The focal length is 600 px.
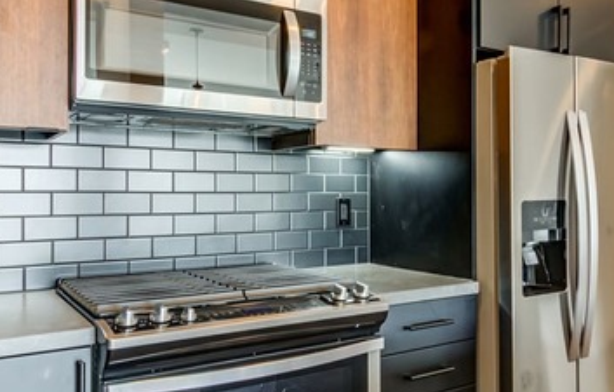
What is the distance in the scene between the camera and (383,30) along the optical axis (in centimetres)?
238

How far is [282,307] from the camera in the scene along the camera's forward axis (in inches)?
68.2

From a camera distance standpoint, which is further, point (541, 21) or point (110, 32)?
point (541, 21)

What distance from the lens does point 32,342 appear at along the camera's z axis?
1.45 metres

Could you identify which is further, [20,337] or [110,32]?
[110,32]

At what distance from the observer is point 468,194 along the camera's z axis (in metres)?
2.24

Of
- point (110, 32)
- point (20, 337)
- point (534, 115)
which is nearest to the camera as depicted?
point (20, 337)

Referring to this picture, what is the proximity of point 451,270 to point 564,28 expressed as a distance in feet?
3.70

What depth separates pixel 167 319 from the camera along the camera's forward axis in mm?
1544

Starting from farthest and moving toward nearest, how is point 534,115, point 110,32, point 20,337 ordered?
point 534,115 → point 110,32 → point 20,337

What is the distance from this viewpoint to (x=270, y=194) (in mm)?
2503

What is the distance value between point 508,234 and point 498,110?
44cm

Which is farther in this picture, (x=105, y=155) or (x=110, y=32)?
(x=105, y=155)

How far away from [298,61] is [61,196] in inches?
35.7

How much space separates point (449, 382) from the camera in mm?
2115

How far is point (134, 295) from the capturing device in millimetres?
1740

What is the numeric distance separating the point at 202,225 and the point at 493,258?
3.61ft

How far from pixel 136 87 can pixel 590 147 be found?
1630 millimetres

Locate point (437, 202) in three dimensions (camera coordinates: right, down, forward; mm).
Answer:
(529, 27, 2385)

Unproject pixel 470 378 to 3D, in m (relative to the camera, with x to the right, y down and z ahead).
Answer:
(0.60, 0.67, 2.17)

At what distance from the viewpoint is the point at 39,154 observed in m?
2.06

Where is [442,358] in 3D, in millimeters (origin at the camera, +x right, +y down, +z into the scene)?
(485, 574, 2105)

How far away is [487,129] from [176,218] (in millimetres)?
1196
